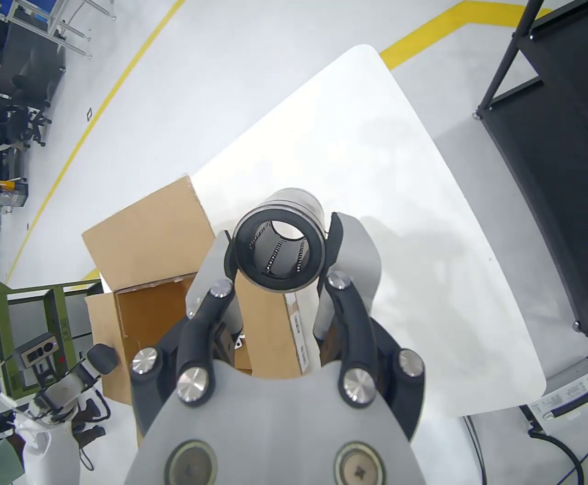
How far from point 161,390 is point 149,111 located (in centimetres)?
210.5

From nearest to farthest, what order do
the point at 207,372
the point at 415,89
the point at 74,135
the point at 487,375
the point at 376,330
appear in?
the point at 207,372 < the point at 376,330 < the point at 487,375 < the point at 415,89 < the point at 74,135

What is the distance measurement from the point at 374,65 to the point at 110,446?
11.463ft

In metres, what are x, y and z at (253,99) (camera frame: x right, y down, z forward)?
(-0.171, -0.749, 1.191)

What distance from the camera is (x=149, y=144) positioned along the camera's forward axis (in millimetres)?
1617

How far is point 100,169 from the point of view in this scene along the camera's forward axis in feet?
6.473

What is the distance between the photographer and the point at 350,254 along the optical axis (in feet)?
0.300

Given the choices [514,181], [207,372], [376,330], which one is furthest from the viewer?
[514,181]

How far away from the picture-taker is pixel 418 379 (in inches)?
2.47

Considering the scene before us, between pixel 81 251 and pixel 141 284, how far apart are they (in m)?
2.551

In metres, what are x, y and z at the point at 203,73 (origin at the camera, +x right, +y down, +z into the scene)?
(-0.522, -1.043, 1.372)

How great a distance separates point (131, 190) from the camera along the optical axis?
1722mm

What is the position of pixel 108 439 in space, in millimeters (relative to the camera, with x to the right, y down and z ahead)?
(-1775, 2094, 2004)

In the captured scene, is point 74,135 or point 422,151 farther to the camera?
point 74,135

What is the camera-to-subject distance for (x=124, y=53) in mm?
1825

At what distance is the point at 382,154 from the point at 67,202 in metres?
3.305

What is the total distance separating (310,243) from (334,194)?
0.290 meters

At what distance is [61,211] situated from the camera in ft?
8.006

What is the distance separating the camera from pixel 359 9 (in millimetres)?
921

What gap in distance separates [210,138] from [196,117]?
210 mm

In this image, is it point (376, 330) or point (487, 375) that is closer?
point (376, 330)

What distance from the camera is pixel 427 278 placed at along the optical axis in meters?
0.313

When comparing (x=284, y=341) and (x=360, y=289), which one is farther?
(x=284, y=341)
